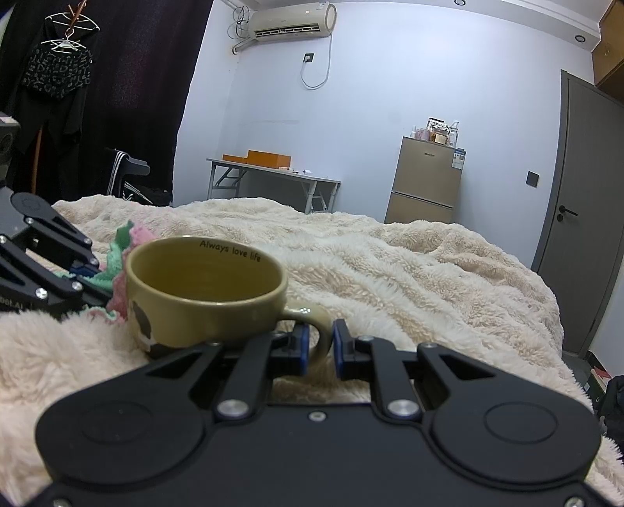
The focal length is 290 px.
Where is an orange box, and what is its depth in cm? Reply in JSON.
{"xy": [263, 159], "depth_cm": 218.7}
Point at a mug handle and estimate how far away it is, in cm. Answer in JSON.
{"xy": [311, 314], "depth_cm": 11.1}
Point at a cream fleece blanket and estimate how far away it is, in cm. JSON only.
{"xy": [408, 284], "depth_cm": 30.1}
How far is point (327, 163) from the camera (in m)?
2.213
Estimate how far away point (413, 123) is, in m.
1.881
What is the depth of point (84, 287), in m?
0.133
